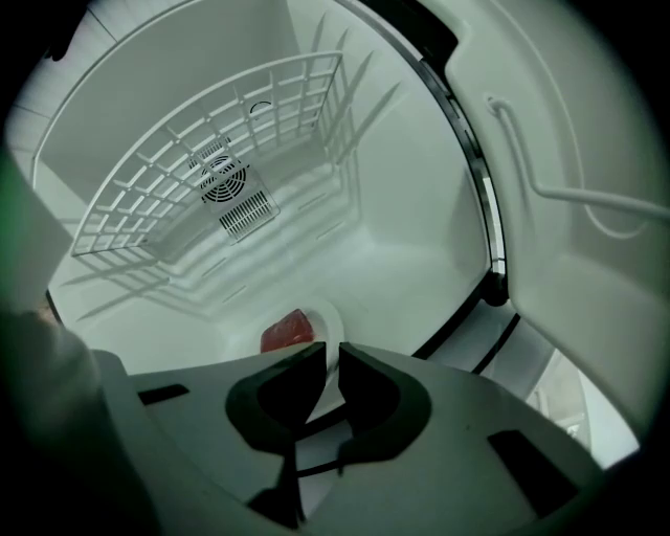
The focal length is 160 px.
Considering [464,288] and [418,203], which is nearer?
[464,288]

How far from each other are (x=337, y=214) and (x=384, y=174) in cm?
12.1

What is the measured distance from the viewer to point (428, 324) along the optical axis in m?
0.112

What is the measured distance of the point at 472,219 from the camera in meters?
0.100

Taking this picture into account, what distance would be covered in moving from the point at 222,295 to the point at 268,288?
0.086m

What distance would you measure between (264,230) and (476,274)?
0.286 meters

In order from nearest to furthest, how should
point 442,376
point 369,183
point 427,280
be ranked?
point 442,376, point 427,280, point 369,183

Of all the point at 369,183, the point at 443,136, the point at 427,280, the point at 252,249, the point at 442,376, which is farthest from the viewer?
the point at 252,249

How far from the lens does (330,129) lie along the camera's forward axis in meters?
0.187

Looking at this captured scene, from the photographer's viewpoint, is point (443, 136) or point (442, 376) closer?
point (442, 376)

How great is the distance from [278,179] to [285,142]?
62 millimetres

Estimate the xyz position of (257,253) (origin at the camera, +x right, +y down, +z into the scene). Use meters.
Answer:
(-0.128, -0.019, 0.254)

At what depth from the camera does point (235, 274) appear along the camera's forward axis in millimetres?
248

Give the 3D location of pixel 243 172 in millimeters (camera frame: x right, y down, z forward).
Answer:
(-142, -150, 213)

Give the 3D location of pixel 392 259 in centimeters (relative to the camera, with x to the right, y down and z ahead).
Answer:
(8.9, -0.9, 22.5)

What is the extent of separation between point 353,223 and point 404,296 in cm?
17.7

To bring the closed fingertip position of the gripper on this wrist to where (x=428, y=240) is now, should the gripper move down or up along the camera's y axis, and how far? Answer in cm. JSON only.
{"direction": "up", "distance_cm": 8.1}

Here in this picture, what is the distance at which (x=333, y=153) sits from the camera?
0.223 m

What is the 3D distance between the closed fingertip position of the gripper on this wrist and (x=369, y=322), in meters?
0.062

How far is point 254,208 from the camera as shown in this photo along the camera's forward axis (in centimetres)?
24.0

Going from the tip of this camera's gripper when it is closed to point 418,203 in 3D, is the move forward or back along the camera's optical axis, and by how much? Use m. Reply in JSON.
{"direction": "forward", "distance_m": 0.043}

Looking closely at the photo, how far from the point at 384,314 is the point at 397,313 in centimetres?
1.3

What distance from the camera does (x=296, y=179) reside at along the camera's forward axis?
0.247m

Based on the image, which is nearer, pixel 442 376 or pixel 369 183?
pixel 442 376

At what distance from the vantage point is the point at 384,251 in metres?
0.259

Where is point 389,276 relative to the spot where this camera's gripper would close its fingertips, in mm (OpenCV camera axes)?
(81, -38, 86)

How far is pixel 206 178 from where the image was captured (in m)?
0.168
